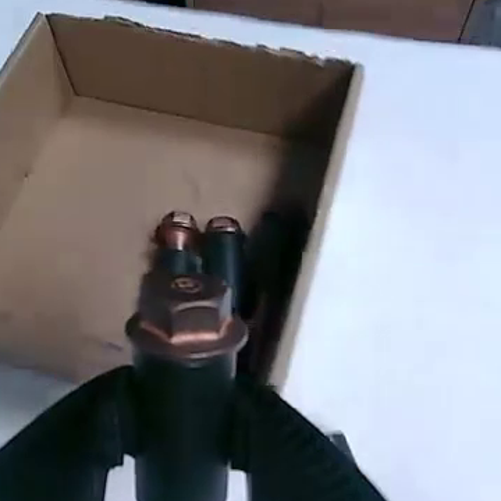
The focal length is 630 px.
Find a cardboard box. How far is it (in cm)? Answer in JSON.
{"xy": [109, 125], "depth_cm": 32.7}
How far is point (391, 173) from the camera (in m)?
0.31
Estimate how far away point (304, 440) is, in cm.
11.3
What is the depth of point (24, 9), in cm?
38.3
